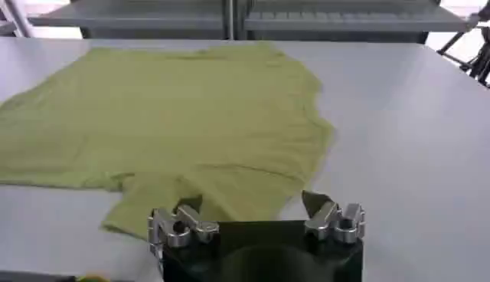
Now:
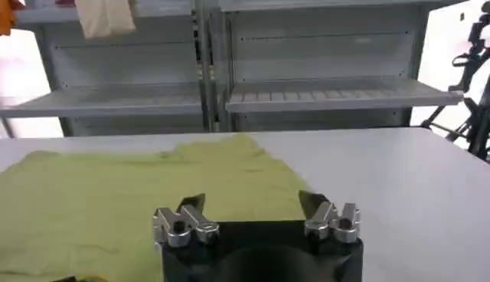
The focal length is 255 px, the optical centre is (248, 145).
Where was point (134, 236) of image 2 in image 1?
[193, 100]
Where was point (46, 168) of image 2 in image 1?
[108, 59]
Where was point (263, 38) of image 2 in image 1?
out of view
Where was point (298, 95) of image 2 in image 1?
[314, 14]
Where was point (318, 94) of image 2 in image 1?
[334, 14]
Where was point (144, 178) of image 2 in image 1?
[189, 68]
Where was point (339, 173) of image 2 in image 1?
[344, 72]
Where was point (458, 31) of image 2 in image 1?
out of view
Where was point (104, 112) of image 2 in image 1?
[129, 23]
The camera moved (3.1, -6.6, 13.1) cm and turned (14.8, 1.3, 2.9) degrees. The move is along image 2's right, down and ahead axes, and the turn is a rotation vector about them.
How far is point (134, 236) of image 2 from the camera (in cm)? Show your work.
Match in image 1: (193, 100)
Lens distortion: small
With the camera's turn undone = (193, 100) rotated by (-14.8, -1.3, -2.9) degrees = (187, 169)
Shift in y = 169 − 236 = -67 px
Pixels from centre = 169 − 145 = 24 px
Depth = (focal length × move down − pixels from centre × move ahead) ÷ shift = (255 × (-6.6) − 24 × 13.1) ÷ (-67) = (-1683 − 314.4) ÷ (-67) = -1997.4 ÷ (-67) = 29.8 cm
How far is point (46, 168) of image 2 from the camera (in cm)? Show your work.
Match in image 1: (108, 59)
Lens distortion: small
With the camera's turn undone = (108, 59) rotated by (-14.8, -1.3, -2.9) degrees = (105, 134)
Shift in x = 105 − 46 = 59 px
Pixels from centre = 105 − 248 = -143 px
Depth = (focal length × move right − pixels from centre × move ahead) ÷ shift = (255 × 3.1 − (-143) × 13.1) ÷ 59 = (790.5 − (-1873.3)) ÷ 59 = 2663.8 ÷ 59 = 45.1 cm
